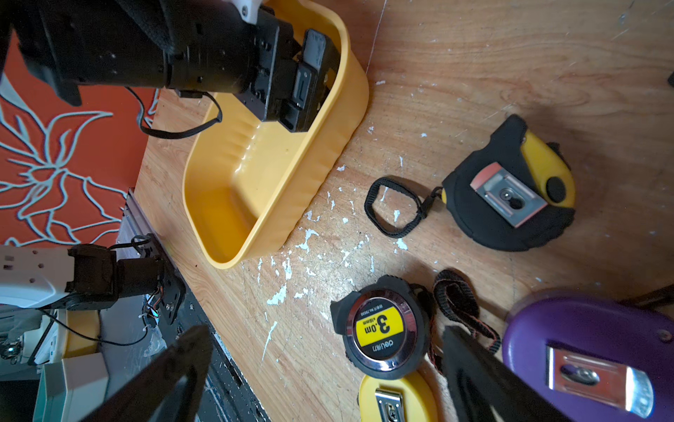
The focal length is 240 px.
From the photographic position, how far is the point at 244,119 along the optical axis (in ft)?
1.014

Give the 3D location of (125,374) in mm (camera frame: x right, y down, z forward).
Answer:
(-447, 346, 517)

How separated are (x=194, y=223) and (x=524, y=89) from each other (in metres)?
0.325

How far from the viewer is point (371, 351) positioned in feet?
0.525

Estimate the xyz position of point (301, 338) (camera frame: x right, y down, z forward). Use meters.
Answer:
(-0.030, 0.131, 0.250)

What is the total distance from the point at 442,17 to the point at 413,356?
0.802 ft

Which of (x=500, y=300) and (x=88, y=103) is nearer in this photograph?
(x=500, y=300)

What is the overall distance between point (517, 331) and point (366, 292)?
0.089 metres

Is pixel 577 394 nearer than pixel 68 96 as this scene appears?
Yes

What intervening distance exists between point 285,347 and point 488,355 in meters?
0.235

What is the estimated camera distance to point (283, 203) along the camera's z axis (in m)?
0.215

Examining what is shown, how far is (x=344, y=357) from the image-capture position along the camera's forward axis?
21.9 cm

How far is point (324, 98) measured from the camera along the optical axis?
0.648 feet

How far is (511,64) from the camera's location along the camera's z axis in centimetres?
16.7

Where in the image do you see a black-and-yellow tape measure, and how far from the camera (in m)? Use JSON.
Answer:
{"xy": [511, 190], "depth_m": 0.133}

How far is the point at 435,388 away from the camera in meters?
0.175

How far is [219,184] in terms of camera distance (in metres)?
0.326

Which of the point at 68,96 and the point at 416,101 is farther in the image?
the point at 416,101
